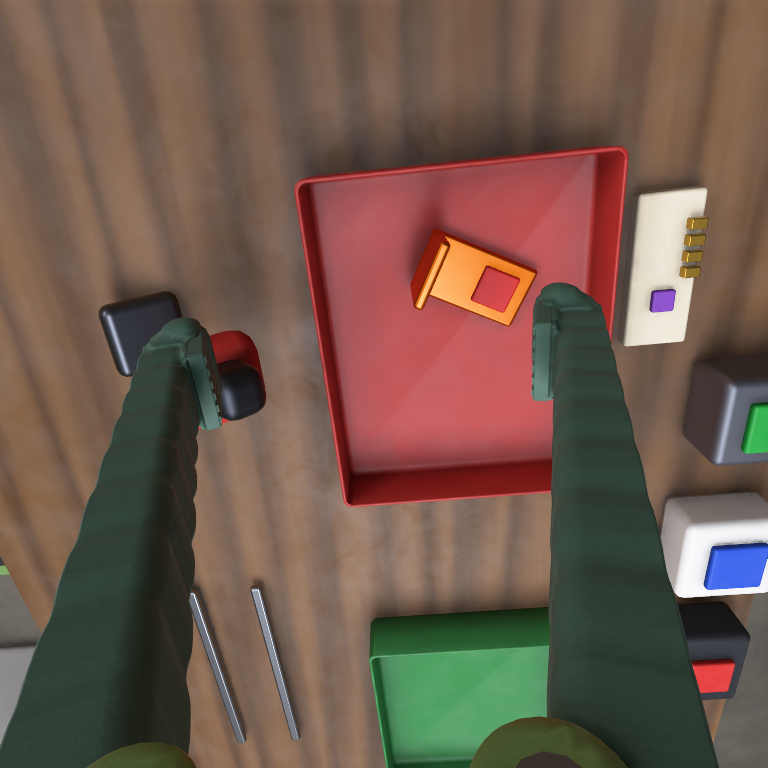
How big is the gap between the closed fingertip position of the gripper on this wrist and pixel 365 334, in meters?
0.201

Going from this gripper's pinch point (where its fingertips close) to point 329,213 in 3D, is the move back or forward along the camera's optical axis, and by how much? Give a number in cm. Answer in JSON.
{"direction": "forward", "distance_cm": 15.9}

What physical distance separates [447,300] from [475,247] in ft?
0.151

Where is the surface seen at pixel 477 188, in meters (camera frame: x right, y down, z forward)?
(0.070, -0.147, 0.384)

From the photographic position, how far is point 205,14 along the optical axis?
1.123 feet

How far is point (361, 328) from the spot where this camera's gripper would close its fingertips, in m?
0.199

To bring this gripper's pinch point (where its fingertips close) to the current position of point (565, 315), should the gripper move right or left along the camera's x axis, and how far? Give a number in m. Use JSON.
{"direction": "right", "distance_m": 0.075}

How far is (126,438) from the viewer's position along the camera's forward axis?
0.460ft

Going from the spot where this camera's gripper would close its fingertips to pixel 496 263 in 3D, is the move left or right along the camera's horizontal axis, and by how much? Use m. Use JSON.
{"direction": "right", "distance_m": 0.093}

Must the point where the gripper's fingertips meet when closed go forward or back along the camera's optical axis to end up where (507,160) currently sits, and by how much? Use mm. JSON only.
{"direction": "forward", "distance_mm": 100}

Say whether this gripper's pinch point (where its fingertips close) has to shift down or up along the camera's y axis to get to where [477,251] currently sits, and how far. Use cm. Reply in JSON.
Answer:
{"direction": "up", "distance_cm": 8.3}

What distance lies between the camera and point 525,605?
565 millimetres

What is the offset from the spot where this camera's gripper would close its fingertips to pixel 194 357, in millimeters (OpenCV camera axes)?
(-66, 9, -41)

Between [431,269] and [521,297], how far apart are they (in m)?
0.101

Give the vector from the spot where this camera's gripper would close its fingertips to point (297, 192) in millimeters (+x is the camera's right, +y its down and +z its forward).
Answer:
(-53, -109, 109)

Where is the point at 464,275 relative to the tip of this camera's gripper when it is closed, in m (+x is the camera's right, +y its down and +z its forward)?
(0.068, -0.066, 0.169)

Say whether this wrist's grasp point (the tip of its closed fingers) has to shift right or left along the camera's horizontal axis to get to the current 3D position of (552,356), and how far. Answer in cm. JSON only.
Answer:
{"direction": "right", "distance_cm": 6.8}

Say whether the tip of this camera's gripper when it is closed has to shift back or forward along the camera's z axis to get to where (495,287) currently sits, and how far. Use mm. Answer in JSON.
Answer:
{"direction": "forward", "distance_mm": 168}

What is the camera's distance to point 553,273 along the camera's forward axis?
0.410 meters

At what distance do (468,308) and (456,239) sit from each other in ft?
0.183
